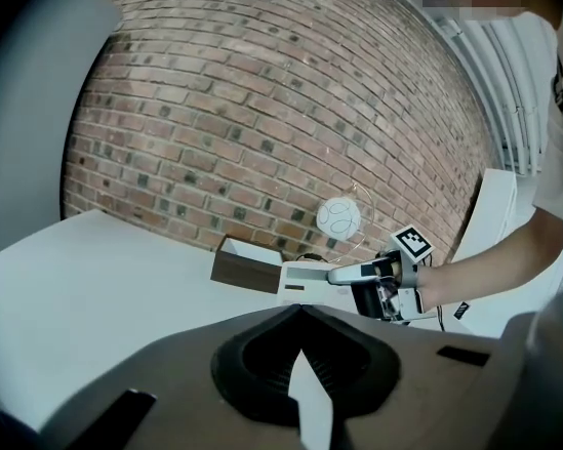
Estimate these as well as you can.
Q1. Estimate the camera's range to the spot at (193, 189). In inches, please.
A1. ~18.6 in

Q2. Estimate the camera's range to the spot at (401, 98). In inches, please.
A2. ~17.4 in

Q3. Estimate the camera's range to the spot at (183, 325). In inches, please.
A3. ~9.9 in

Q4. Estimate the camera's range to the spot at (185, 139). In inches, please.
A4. ~16.7 in

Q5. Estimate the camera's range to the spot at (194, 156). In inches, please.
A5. ~17.5 in

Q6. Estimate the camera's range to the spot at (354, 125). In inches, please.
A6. ~18.5 in

